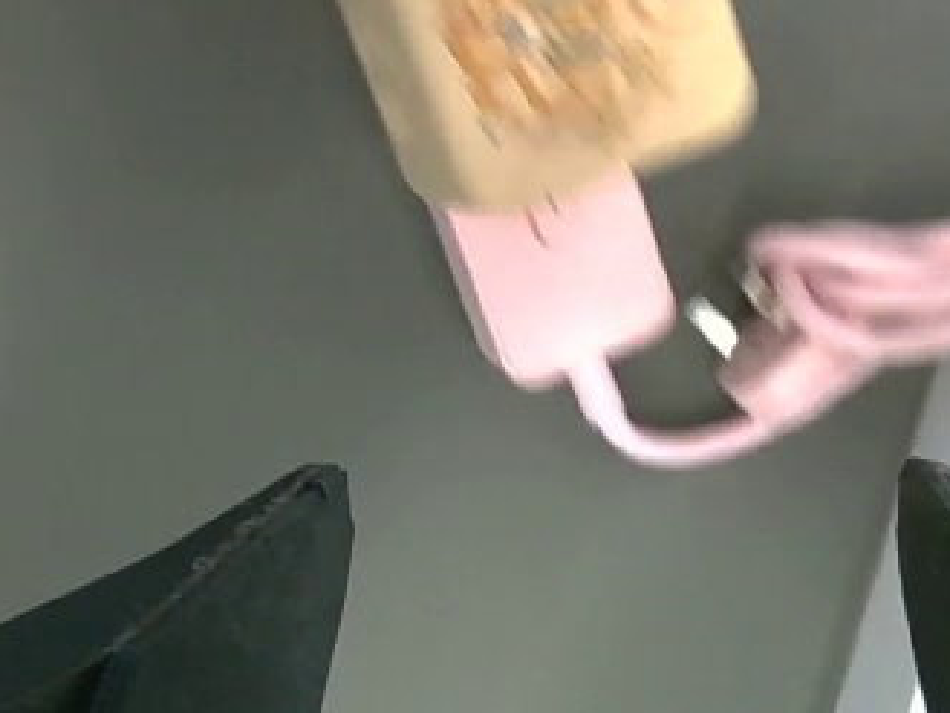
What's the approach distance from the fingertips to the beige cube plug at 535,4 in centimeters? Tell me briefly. 8.1 centimeters.
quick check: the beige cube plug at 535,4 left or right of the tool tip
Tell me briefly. Easy: left.
